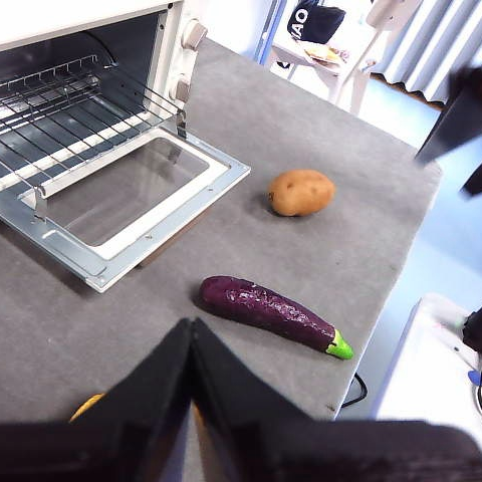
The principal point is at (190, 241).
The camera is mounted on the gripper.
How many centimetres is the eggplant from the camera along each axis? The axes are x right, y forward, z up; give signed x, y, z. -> [4.4, 46.1, -5.8]
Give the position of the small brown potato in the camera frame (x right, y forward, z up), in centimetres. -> [14.2, 59.1, 6.5]
